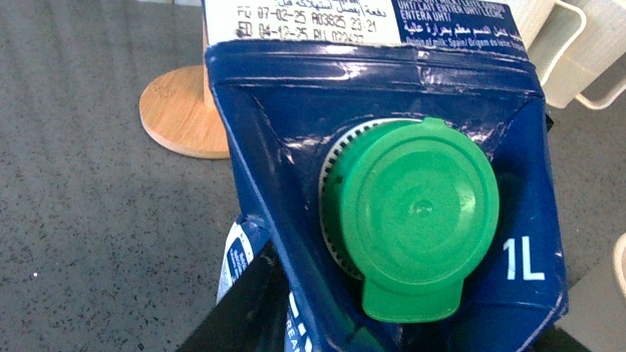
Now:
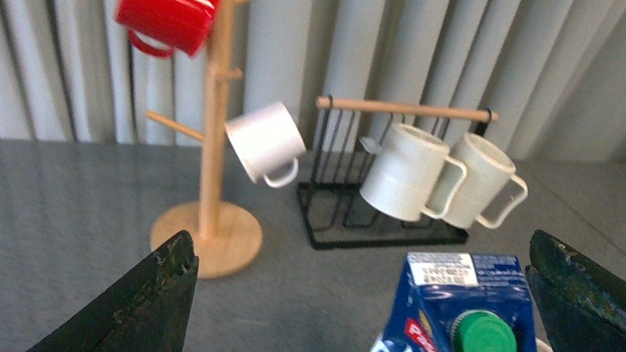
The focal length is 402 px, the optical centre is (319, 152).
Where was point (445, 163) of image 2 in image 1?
[554, 9]
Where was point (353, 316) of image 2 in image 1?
hidden
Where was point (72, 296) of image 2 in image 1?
[31, 174]
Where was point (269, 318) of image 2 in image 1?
hidden
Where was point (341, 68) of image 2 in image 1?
out of view
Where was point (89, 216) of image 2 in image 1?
[60, 78]
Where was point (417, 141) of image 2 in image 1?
out of view
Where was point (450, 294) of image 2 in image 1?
moved
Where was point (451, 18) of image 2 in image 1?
out of view
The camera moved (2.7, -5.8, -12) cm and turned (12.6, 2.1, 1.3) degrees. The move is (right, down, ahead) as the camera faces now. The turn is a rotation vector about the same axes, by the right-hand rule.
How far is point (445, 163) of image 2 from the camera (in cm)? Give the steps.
In image 1: (554, 9)
Lens distortion: small
With the camera's turn undone = (554, 9) rotated by (-12.6, -2.1, -1.3) degrees = (521, 100)
Parallax in x = 521 − 445 = 76 px
Pixels from centre = 521 − 319 = 202 px
Depth = (focal length × move right − pixels from centre × move ahead) / parallax = (402 × 2.7 − 202 × (-12)) / 76 = (1085.4 − (-2424)) / 76 = 3509.4 / 76 = 46.2 cm
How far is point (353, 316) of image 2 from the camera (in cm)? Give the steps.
In image 1: hidden, so can't triangulate
Depth ≈ 41.3 cm
